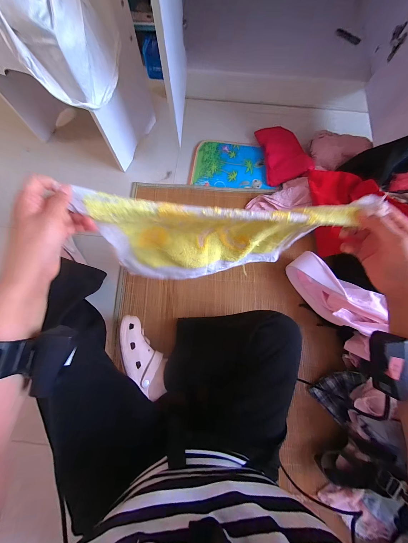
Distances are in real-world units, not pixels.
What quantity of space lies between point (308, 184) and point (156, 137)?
1.843ft

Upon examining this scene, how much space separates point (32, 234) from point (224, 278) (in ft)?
1.62

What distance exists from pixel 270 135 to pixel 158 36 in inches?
19.79

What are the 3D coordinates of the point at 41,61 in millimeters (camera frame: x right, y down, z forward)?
(-359, -465, 447)

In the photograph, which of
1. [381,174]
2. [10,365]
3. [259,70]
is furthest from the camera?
[259,70]

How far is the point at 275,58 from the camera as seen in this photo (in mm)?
1047

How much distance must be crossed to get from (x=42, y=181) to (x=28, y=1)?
0.43 m

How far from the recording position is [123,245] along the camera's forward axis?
1.236ft

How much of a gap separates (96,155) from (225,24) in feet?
3.06

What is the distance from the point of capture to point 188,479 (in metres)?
0.23

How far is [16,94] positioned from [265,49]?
1160 mm

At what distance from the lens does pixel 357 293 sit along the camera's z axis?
0.52 metres

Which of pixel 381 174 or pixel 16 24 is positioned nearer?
pixel 16 24

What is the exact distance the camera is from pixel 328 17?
2.985 ft

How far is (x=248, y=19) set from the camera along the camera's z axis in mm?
1008

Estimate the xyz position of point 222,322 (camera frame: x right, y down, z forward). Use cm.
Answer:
(5.6, 15.6, 61.5)

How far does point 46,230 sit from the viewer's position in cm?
21.2

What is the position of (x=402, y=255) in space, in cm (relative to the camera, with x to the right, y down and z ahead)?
(22.3, -1.8, 22.7)

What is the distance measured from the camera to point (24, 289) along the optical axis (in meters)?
0.20

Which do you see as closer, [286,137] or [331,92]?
[286,137]

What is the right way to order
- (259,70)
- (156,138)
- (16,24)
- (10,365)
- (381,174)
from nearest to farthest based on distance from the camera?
1. (10,365)
2. (16,24)
3. (381,174)
4. (156,138)
5. (259,70)

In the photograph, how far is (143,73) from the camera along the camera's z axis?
0.64 m

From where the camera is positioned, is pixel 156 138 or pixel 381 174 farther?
pixel 156 138
